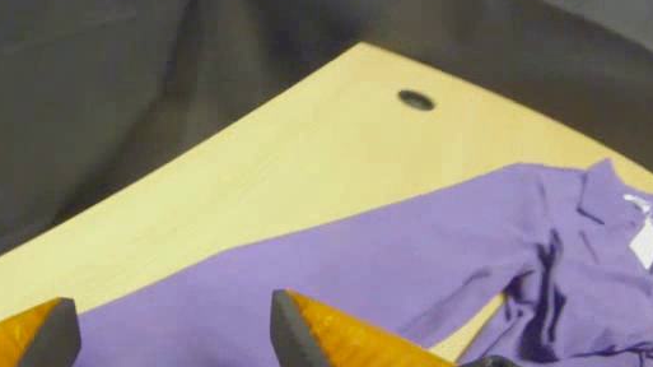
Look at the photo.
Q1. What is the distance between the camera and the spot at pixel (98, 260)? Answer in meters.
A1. 0.264 m

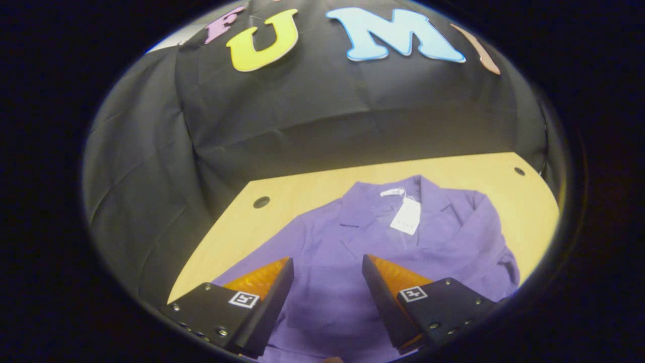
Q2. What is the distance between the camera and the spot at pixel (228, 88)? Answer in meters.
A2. 0.417 m

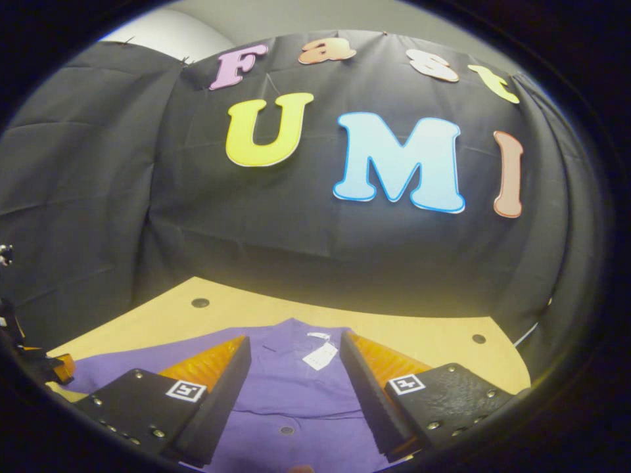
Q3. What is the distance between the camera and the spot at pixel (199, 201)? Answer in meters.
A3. 0.667 m

